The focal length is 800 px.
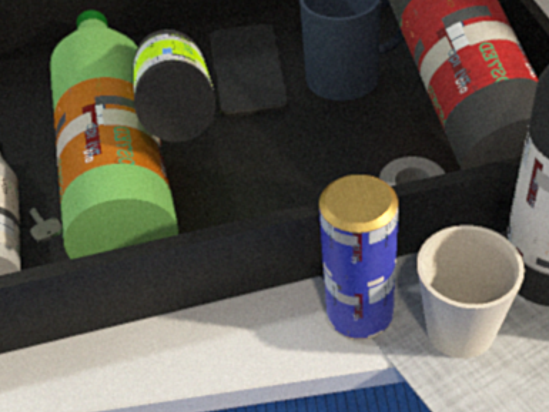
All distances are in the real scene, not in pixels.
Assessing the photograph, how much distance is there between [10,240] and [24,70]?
0.286 meters

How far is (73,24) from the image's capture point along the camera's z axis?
2.915 ft

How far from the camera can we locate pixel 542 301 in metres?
0.617

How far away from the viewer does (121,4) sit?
0.884 metres

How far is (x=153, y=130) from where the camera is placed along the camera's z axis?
0.633 meters

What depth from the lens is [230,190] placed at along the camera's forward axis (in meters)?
0.736

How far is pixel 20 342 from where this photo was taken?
2.082ft

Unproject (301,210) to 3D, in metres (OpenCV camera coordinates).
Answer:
(0.021, 0.003, 0.613)

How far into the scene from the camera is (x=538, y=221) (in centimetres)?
56.3

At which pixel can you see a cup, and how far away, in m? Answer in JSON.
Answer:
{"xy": [469, 280], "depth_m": 0.608}

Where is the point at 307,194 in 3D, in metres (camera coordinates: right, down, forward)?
(0.030, -0.010, 0.724)

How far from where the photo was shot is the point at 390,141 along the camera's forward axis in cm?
76.2
